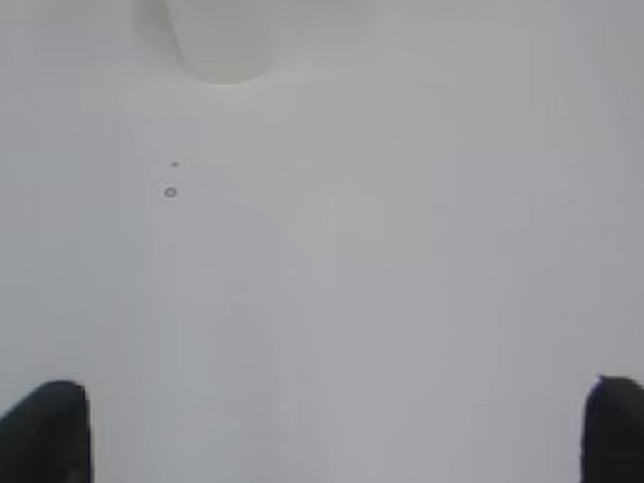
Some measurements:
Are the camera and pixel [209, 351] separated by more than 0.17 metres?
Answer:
yes
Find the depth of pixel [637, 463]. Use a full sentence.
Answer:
The scene depth at pixel [637, 463] is 0.102 metres.
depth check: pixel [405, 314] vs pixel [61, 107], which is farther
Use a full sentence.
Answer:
Of pixel [405, 314] and pixel [61, 107], the camera is farther from pixel [61, 107].
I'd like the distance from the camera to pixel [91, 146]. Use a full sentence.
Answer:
Pixel [91, 146] appears at a camera distance of 0.464 metres.
